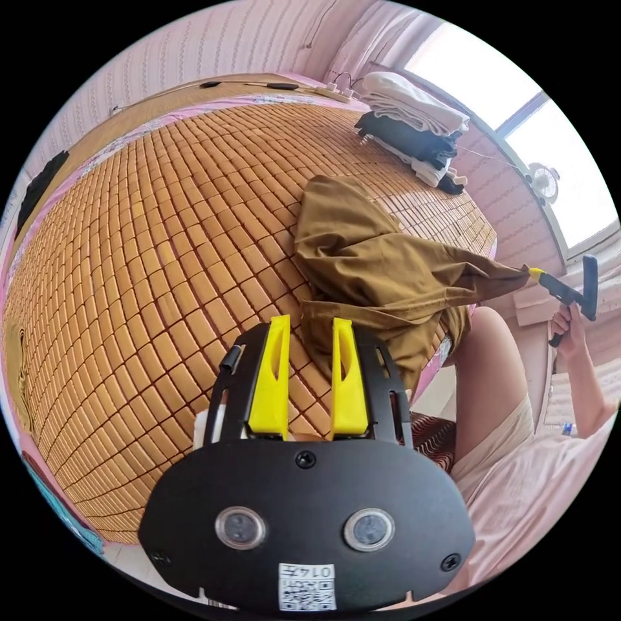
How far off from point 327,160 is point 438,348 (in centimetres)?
46.7

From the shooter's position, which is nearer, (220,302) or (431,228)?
(220,302)

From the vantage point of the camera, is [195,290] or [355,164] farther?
[355,164]

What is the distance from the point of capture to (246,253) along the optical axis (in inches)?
8.98

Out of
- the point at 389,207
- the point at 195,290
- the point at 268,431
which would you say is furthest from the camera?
the point at 389,207

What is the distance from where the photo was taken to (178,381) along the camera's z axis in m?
0.170

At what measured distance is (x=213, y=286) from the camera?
0.207 m

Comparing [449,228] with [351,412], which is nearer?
[351,412]

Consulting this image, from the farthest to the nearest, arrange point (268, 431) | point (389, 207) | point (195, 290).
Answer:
point (389, 207)
point (195, 290)
point (268, 431)

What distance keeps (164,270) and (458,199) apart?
95.8 centimetres

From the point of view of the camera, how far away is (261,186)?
0.861 ft

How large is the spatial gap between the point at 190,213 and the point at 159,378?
239 mm

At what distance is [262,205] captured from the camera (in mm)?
253

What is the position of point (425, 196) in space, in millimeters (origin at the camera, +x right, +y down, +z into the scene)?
(337, -356, 410)

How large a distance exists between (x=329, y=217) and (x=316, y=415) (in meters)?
0.267

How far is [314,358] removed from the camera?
0.714 feet

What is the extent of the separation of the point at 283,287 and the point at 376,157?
52.2cm

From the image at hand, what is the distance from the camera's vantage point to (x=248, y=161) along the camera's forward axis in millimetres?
270

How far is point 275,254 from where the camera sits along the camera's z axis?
0.239 m

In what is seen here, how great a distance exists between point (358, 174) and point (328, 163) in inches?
2.86

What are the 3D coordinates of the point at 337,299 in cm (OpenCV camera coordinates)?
(3.1, -2.1, 22.3)

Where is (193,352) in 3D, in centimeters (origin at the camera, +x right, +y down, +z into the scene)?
(-13.8, 4.1, 18.3)

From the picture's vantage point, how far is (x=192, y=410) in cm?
16.7
